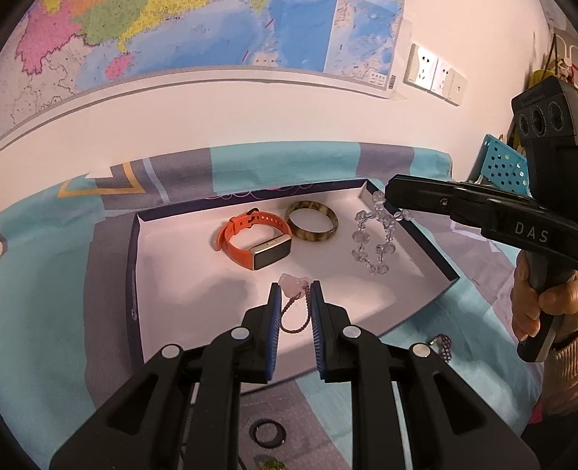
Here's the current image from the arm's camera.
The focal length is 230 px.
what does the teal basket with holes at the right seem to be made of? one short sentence The teal basket seems to be made of plastic.
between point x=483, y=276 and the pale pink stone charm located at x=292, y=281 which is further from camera point x=483, y=276
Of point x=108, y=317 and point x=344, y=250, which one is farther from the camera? point x=344, y=250
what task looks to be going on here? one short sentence Someone seems to be picking up or sorting jewellery with hand-held grippers.
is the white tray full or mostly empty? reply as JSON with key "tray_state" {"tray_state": "mostly empty"}
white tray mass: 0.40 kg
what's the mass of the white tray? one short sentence The white tray has a mass of 0.40 kg.
